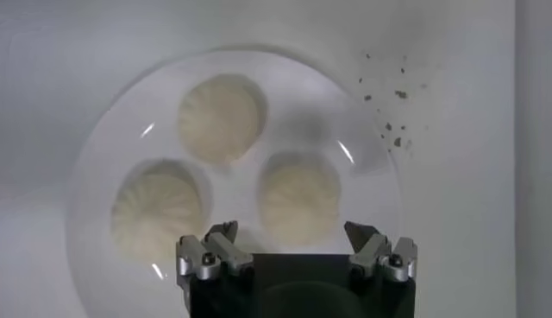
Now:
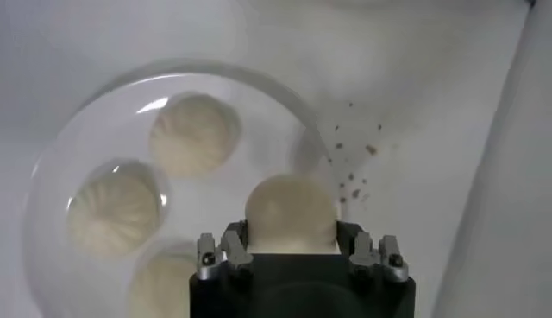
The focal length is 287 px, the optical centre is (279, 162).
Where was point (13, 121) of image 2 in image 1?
[38, 144]
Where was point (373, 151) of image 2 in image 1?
[404, 95]
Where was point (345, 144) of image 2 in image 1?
[374, 95]
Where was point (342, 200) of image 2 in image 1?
[388, 150]
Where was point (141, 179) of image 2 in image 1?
[177, 174]
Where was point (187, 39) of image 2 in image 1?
[192, 27]
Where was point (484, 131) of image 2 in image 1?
[509, 52]
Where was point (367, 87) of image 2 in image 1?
[380, 35]
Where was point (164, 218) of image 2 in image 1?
[210, 209]
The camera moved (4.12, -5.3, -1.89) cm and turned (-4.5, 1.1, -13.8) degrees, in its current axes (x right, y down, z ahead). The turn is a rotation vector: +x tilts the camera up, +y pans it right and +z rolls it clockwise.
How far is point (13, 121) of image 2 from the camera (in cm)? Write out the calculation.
In image 1: (38, 144)
Lens distortion: small
With the camera's turn undone = (38, 144) rotated by (4.5, -1.1, 13.8) degrees = (39, 61)
Parallax in y = 61 - 121 = -60 px
Pixels from centre = 61 - 162 = -101 px
Depth = (focal length * move down - pixels from centre * move ahead) / parallax = (287 * (-5.3) - (-101) * (-1.89)) / (-60) = (-1521.1 - 190.89) / (-60) = -1711.99 / (-60) = 28.5 cm
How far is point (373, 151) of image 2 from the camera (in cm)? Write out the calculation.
In image 1: (404, 95)
Lens distortion: small
With the camera's turn undone = (404, 95) rotated by (4.5, -1.1, 13.8) degrees = (415, 103)
Parallax in y = 103 - 151 = -48 px
Pixels from centre = 103 - 162 = -59 px
Depth = (focal length * move down - pixels from centre * move ahead) / parallax = (287 * (-5.3) - (-59) * (-1.89)) / (-48) = (-1521.1 - 111.51) / (-48) = -1632.61 / (-48) = 34.0 cm
